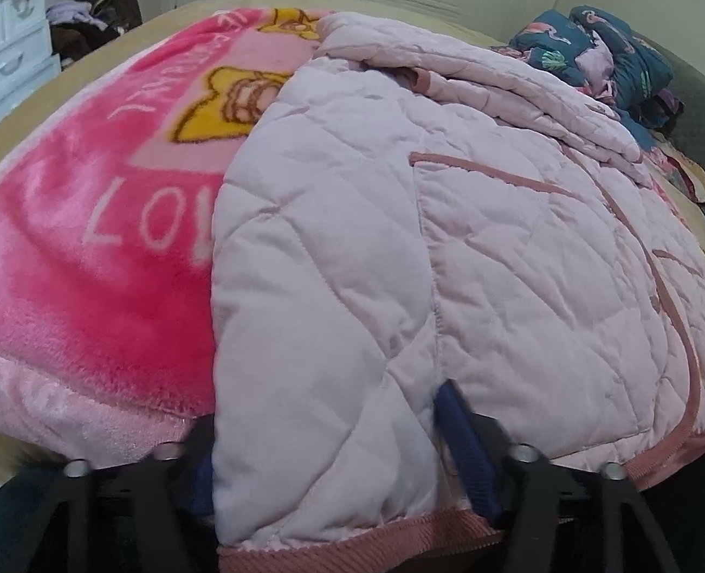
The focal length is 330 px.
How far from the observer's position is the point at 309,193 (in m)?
0.133

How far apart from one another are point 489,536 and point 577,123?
41.7cm

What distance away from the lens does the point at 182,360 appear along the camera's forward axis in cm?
10.9

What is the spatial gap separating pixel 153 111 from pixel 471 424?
0.997 feet

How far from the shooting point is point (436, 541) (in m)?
0.075

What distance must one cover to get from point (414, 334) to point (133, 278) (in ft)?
0.389

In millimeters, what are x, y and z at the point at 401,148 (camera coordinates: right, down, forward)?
(27, -77, 173)

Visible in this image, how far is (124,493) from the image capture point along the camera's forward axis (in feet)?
0.170

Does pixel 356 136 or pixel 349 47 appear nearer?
pixel 356 136

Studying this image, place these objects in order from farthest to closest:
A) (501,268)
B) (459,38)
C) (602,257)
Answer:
(459,38)
(602,257)
(501,268)

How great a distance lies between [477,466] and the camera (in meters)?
0.070

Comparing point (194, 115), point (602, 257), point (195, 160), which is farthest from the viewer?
point (194, 115)

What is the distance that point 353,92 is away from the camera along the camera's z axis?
0.216 metres

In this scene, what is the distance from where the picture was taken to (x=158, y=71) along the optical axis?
0.277 m

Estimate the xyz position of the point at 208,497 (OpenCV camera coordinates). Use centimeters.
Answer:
(-3.4, 5.0, 6.2)

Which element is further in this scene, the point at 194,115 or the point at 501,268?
the point at 194,115

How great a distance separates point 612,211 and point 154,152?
371 millimetres

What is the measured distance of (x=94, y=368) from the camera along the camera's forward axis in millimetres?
96

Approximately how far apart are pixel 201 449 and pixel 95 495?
0.032 metres

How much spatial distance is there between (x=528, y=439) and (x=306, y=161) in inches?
5.91

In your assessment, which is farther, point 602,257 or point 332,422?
point 602,257

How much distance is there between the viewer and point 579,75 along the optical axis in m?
0.739

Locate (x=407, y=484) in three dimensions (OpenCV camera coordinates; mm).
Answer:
(16, 55, 80)
